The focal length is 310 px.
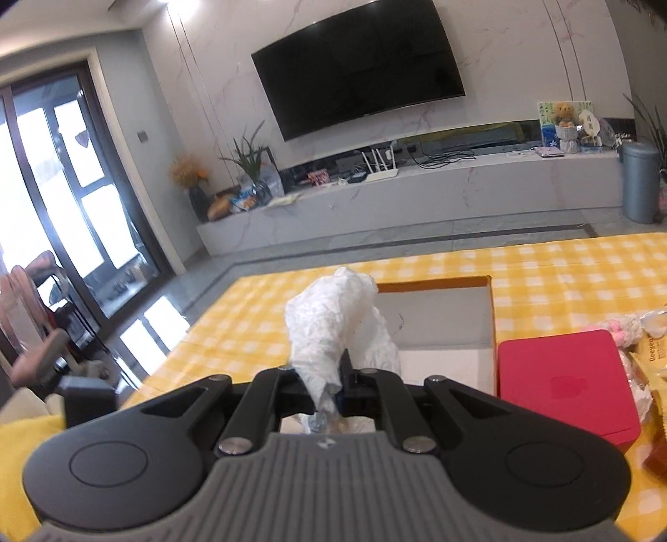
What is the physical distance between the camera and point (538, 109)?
1327mm

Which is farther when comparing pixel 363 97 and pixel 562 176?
pixel 363 97

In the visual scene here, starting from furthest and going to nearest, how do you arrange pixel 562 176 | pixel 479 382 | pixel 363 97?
pixel 363 97, pixel 562 176, pixel 479 382

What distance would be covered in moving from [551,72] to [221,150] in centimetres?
249.7

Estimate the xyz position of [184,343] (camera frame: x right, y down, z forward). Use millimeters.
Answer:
(-347, 150, 685)

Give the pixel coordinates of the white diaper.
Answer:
[334, 325]

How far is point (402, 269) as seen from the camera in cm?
64.1

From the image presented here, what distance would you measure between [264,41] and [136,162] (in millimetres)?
1502

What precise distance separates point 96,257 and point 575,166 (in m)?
4.00

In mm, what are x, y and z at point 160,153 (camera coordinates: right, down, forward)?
(-1551, -1175, 2401)

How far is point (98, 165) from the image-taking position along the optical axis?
2.50 metres

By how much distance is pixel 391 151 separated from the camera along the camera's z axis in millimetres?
1789

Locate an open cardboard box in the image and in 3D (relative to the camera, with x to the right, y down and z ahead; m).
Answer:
[442,321], at (0.148, 0.053, 0.391)

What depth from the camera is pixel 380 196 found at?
1.82 meters

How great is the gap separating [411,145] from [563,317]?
1.71 meters

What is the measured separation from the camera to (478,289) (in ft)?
1.14

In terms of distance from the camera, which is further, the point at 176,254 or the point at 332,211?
the point at 176,254

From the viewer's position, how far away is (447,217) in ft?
5.64

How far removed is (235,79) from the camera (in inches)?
75.86
